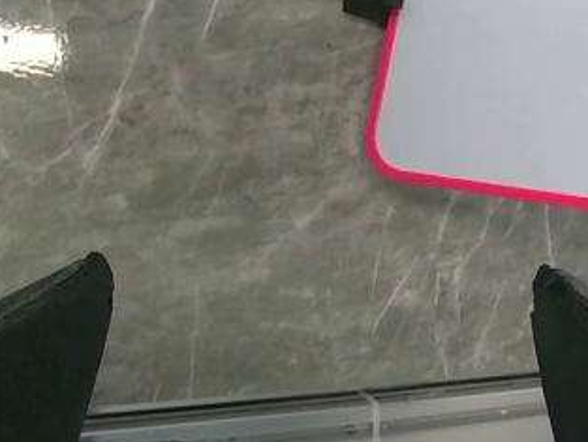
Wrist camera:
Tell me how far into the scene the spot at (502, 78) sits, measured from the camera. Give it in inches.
13.9
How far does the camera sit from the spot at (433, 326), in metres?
0.436
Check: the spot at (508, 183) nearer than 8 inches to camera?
No.
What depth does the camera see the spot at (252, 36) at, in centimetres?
39.2
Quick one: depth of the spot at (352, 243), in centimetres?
41.7
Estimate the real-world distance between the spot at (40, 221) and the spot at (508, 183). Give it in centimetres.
22.7
